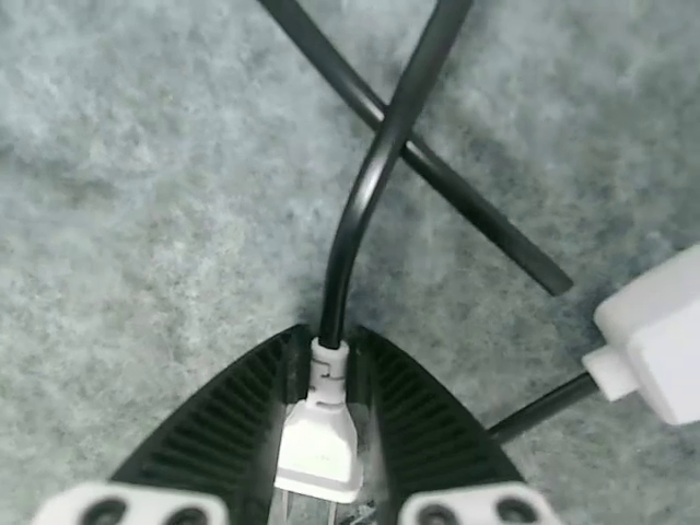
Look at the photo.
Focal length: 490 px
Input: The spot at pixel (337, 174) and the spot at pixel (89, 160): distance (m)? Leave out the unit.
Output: 0.052
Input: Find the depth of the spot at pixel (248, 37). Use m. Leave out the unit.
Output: 0.095
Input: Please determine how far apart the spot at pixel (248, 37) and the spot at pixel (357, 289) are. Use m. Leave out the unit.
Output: 0.057
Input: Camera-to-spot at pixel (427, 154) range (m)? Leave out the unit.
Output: 0.100
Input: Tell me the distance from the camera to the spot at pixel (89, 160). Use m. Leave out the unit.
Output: 0.103
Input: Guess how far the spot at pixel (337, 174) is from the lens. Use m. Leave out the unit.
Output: 0.104
